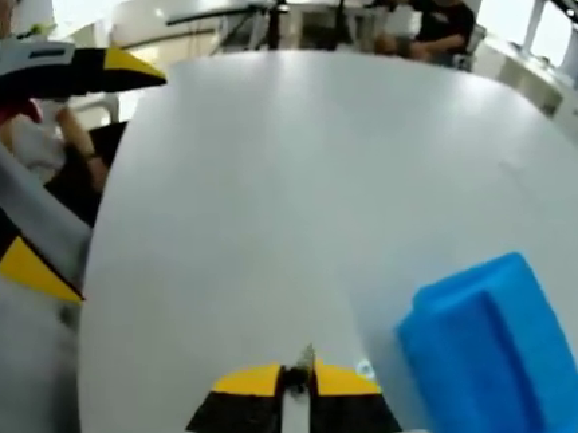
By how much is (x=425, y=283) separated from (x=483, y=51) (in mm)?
3196

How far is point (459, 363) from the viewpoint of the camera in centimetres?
16.7

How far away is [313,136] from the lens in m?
0.347

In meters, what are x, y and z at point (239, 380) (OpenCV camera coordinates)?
(-0.017, 0.056, 0.085)

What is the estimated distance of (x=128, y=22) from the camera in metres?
2.515

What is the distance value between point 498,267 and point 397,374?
4.57 inches

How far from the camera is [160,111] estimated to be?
380 millimetres

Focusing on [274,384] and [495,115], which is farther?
[495,115]

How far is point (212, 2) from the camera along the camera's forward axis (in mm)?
602

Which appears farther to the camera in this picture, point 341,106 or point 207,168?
point 341,106

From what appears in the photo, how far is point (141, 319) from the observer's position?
0.603ft

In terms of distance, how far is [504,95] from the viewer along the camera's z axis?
2.086 feet

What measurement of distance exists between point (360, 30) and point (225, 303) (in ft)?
7.135

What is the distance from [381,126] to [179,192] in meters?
0.286

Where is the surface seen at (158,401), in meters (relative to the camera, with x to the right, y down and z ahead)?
(-0.088, 0.123, 0.146)

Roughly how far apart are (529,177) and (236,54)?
0.642 metres

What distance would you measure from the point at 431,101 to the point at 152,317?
0.565 meters

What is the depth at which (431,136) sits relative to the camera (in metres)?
0.379

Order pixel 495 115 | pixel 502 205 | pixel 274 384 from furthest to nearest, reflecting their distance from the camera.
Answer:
pixel 495 115 → pixel 502 205 → pixel 274 384

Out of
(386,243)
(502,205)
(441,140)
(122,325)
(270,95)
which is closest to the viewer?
(122,325)

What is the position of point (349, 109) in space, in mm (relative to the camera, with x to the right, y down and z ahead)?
(91, -164, 405)

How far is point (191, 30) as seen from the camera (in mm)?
2885

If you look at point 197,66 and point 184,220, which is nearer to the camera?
point 184,220
